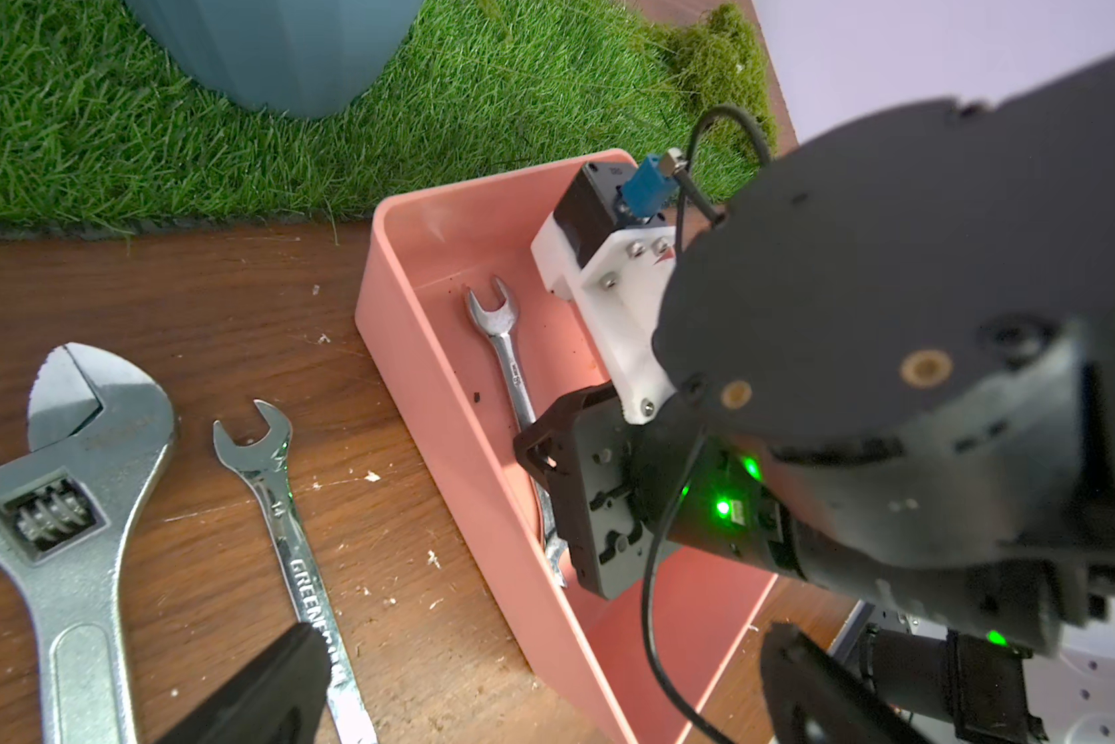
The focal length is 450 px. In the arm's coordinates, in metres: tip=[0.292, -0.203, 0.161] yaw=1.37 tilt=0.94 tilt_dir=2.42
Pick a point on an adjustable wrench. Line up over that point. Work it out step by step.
Adjustable wrench: pixel (70, 499)
Spot straight below the gripper: (361, 565)
Offset right in the image ≈ -0.103 m
Offset up in the image ≈ 0.026 m
Image right, in the arm's axes = (cos(yaw), sin(yaw)) = (cos(1.37), sin(1.37)) = (0.199, 0.980)
Image up, in the arm's axes = (-sin(yaw), cos(yaw)) = (-0.980, 0.199)
Move = offset right * image right + offset up * image up = -0.103 * (0.199, 0.980) + 0.026 * (-0.980, 0.199) = (-0.046, -0.096) m
Goal = tip + move = (0.292, -0.203) + (-0.046, -0.096) = (0.246, -0.299) m
Distance to move = sqrt((-0.046)^2 + (-0.096)^2) = 0.106 m
Lined up already (within 0.02 m)? 0.106 >= 0.02, so no
